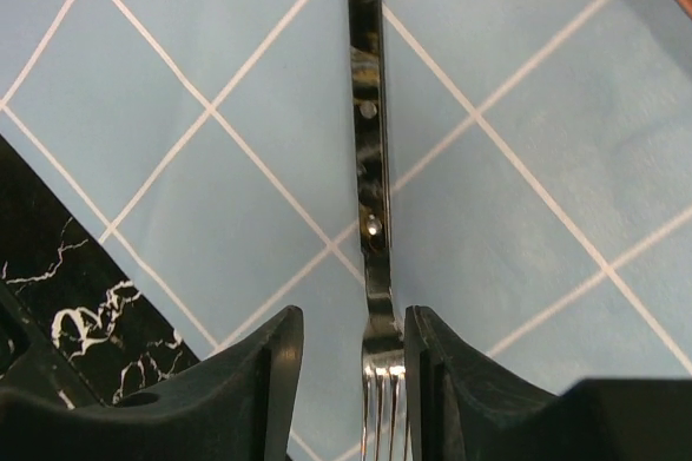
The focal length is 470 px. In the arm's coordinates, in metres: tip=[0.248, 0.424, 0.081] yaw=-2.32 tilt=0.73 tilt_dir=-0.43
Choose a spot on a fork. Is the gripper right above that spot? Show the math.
Fork: pixel (383, 371)
Where the gripper would land: (388, 277)
Offset right in the picture ≈ -0.002 m
Offset up in the picture ≈ -0.046 m
Picture right, in the arm's axes = (cos(yaw), sin(yaw)) = (cos(-2.32), sin(-2.32)) = (-0.681, -0.732)
Picture up, in the arm's axes = (-sin(yaw), cos(yaw)) = (0.732, -0.681)
Move = offset right × picture right + offset up × picture up = -0.002 × (-0.681, -0.732) + (-0.046) × (0.732, -0.681) = (-0.032, 0.033) m
Target = tip + move = (0.248, 0.424) + (-0.032, 0.033) = (0.216, 0.457) m
Length of the move = √((-0.032)² + 0.033²) = 0.046 m
Lined up (within 0.02 m)? 0.046 ≥ 0.02, so no
